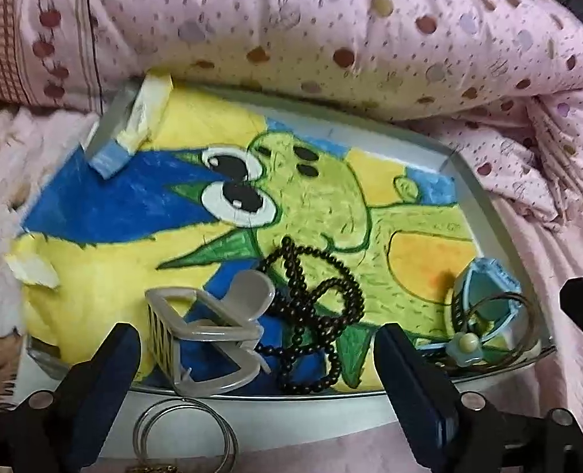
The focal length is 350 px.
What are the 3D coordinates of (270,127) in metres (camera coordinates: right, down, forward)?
(-0.018, -0.099, 0.309)

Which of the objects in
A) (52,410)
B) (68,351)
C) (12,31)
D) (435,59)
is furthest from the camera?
(435,59)

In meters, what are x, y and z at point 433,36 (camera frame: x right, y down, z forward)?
(0.116, -0.155, 0.229)

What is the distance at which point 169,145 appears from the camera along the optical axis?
10.36 inches

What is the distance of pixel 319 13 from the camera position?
212 millimetres

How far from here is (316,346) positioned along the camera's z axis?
0.193m

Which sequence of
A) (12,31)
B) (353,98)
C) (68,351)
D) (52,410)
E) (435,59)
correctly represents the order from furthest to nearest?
1. (353,98)
2. (435,59)
3. (12,31)
4. (68,351)
5. (52,410)

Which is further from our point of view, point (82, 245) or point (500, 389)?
point (500, 389)

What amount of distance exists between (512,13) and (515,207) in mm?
247

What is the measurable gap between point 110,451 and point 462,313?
22.3 centimetres

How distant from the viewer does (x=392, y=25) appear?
0.734 feet

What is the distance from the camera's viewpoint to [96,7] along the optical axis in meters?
0.175

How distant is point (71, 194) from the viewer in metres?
0.166

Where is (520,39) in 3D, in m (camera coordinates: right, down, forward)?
(0.213, -0.174, 0.230)

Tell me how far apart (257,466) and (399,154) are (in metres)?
0.316

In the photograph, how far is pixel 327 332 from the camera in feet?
0.656

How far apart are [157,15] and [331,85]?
152 millimetres

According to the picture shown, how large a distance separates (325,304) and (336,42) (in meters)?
0.185

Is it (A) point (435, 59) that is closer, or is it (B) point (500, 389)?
(B) point (500, 389)

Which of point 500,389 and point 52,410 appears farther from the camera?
point 500,389

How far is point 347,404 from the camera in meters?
0.177

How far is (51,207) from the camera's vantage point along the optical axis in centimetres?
14.7

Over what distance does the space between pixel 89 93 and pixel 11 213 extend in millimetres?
127
